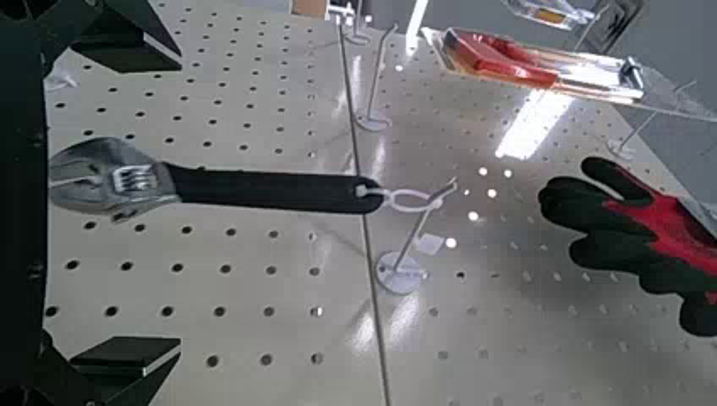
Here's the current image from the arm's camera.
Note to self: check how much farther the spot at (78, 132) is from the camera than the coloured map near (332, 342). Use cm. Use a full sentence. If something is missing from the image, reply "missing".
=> missing
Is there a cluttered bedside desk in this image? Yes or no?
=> no
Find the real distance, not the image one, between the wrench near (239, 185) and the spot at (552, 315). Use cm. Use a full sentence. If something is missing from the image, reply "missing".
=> The 3D distance between the wrench near (239, 185) and the spot at (552, 315) comes to 24.2 centimetres.
